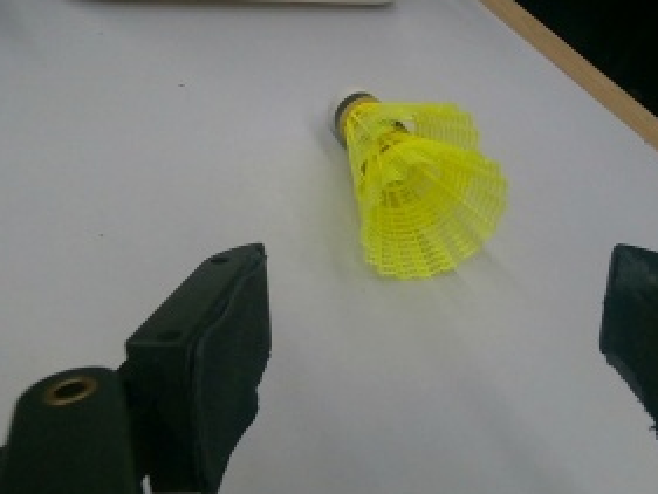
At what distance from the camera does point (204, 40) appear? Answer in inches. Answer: 11.8 in
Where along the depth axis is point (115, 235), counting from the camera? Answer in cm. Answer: 20.5 cm
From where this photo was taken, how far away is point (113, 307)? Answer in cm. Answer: 18.6 cm
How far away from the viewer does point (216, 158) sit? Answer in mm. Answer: 243 mm
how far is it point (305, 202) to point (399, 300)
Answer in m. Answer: 0.064 m
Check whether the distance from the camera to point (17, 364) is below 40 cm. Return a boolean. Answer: True
